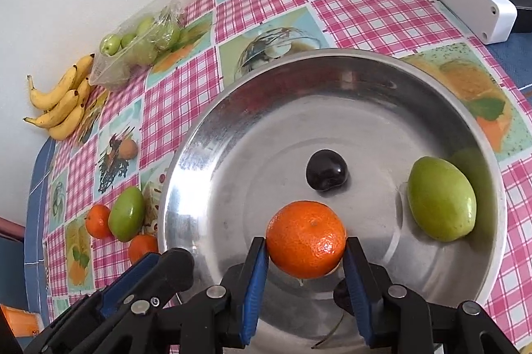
Q: If the picture were gradually cropped from its right side, which of the dark plum or the green mango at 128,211 would survive longer?
A: The green mango.
Q: A vertical partition drawn in the image halfway between the dark plum and the green mango splits the picture in two. Which part holds the dark plum: right or left?
A: Right.
Q: Which half of the photo, right or left, would you crop off to keep the part of the steel bowl at 369,107?
A: Left.
Q: Which way should I slide the picture under the crop box to centre the steel bowl at 369,107, left or right?
A: Left.
